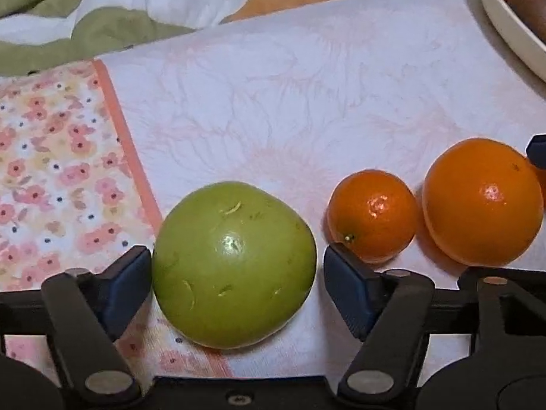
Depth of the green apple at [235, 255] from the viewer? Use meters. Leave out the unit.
0.123
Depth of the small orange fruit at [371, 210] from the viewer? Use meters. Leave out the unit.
0.162
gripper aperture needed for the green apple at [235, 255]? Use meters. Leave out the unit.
0.050
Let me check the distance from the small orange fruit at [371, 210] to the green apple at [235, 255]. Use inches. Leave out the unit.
2.5
